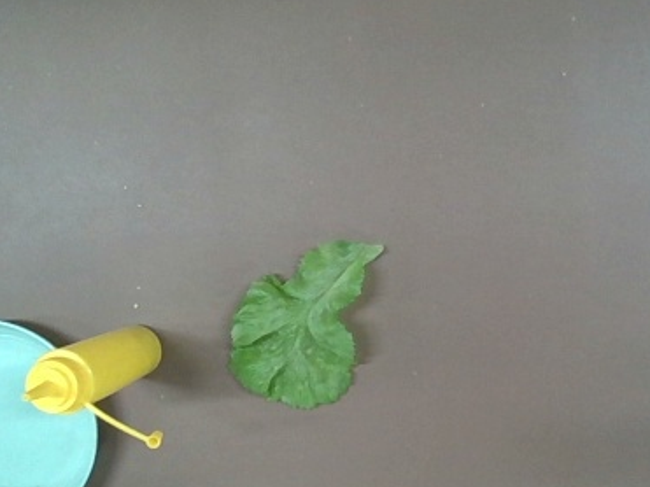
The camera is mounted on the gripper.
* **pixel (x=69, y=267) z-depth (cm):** 63.2
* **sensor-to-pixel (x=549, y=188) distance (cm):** 57.3
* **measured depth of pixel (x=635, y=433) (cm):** 56.6
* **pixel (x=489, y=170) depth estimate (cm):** 58.0
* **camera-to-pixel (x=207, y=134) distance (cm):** 61.2
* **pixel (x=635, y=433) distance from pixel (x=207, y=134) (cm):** 45.9
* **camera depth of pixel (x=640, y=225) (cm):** 56.3
